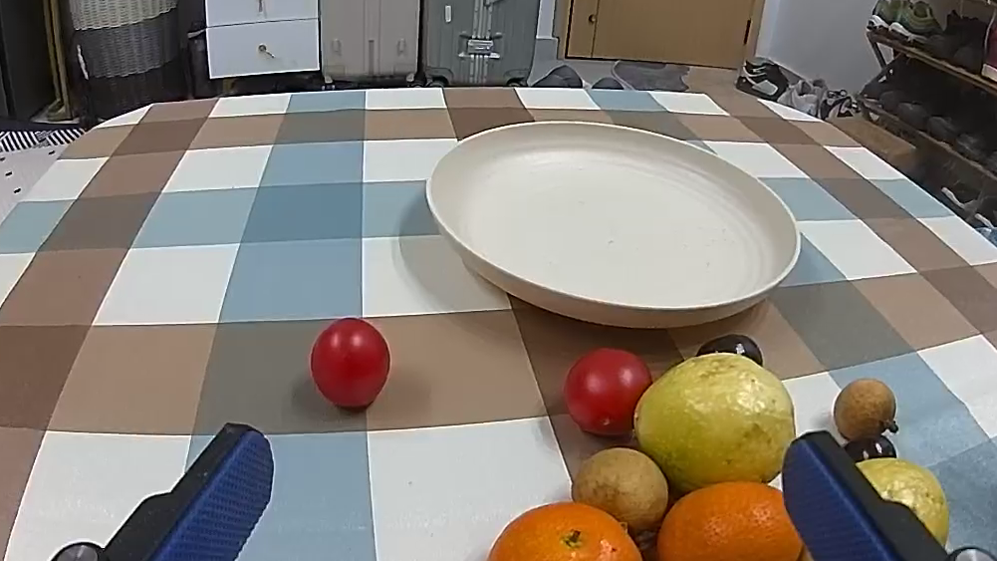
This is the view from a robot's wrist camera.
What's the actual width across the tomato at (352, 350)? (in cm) 3.1
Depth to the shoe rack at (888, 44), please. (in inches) 66.3
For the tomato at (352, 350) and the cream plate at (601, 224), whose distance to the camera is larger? cream plate
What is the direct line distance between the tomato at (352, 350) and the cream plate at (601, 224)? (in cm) 19.5
